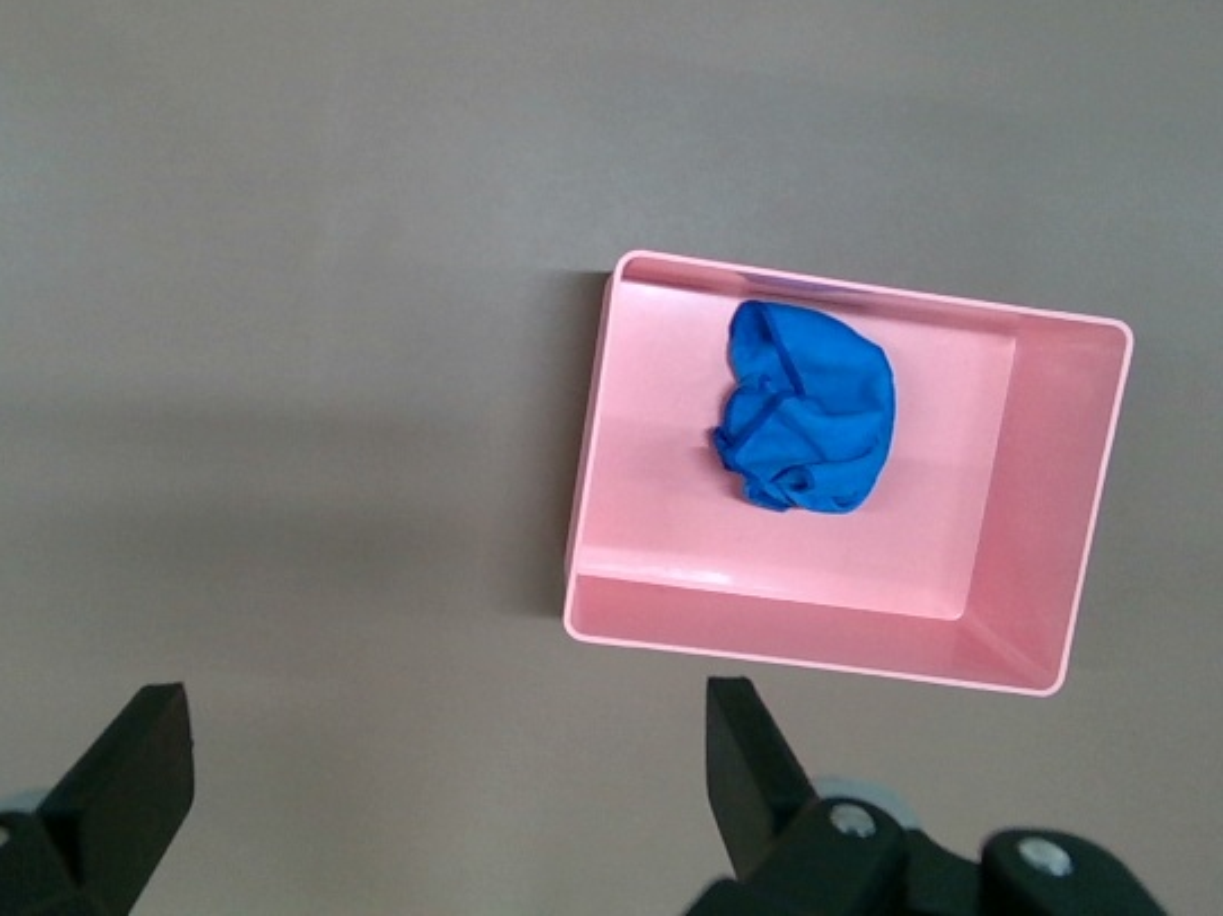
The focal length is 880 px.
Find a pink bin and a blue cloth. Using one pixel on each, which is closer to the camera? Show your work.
Pink bin: pixel (948, 583), depth ≈ 64.7 cm
Blue cloth: pixel (804, 432), depth ≈ 58.5 cm
Compare the depths: 58.5 < 64.7
Answer: blue cloth
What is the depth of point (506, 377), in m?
0.625
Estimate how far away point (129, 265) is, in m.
0.613
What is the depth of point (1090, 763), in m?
0.663
